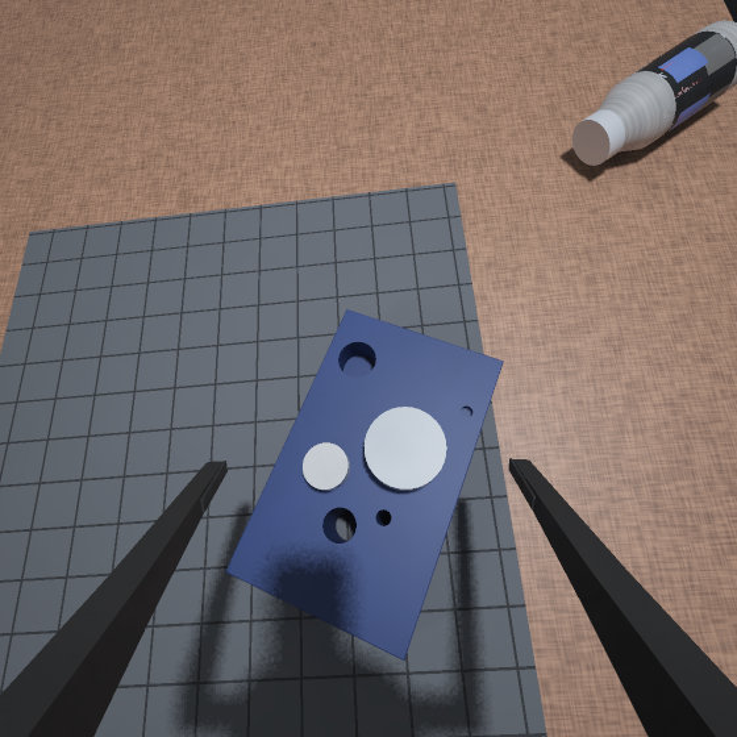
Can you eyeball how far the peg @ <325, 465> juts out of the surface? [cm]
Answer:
0.9 cm
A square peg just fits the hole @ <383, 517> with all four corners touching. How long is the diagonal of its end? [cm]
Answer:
0.7 cm
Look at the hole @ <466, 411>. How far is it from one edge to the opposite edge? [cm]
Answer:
0.6 cm
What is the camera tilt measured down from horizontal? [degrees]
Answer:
70 degrees
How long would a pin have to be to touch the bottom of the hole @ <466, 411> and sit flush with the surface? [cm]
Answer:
0.4 cm
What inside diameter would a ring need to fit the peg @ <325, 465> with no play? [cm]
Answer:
2.2 cm
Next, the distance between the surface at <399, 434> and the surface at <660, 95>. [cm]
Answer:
26.7 cm
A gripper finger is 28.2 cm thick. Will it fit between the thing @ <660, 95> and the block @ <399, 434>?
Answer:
No
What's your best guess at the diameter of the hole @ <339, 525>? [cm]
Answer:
1.6 cm
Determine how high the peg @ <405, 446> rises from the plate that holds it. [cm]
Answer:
1.2 cm
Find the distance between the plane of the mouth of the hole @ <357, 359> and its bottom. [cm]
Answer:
1.9 cm
